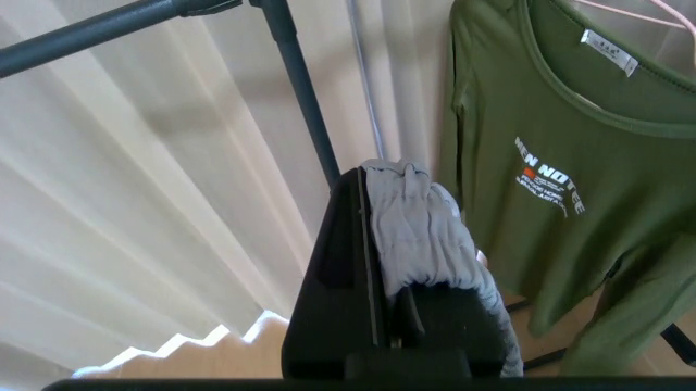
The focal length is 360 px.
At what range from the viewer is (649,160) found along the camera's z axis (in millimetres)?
323

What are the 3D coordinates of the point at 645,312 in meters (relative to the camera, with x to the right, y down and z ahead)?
(0.362, 0.144, 0.415)

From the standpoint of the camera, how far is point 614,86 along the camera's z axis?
1.021 feet

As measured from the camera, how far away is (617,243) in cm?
40.7

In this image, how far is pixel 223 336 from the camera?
1239 millimetres

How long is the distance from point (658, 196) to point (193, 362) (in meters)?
1.339

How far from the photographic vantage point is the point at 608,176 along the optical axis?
14.31 inches

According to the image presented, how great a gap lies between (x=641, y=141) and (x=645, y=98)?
4.2cm

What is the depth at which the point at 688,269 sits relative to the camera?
0.355m

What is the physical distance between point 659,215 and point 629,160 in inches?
2.76

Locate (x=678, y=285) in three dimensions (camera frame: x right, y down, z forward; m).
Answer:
(0.357, 0.100, 0.370)

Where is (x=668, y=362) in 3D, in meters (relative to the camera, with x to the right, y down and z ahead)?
(0.876, 0.461, 0.935)

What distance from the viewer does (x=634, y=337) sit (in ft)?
1.473

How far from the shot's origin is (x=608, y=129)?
1.098 ft

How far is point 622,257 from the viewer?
0.421 meters
